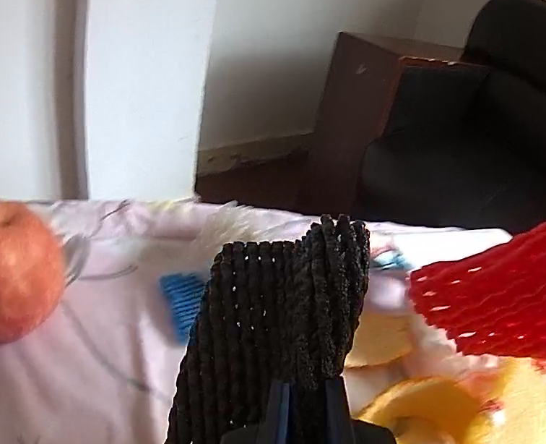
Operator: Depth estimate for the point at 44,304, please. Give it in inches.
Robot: Roughly 9.2 inches.
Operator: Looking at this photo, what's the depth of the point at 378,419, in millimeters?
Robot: Depth: 222 millimeters.
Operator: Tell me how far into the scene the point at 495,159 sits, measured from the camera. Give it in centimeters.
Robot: Around 101.3 centimeters.
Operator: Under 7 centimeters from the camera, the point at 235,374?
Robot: No.
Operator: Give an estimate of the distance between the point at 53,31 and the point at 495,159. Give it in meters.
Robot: That's roughly 1.050 meters.
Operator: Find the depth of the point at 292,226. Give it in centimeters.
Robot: The point at 292,226 sits about 34.9 centimeters away.
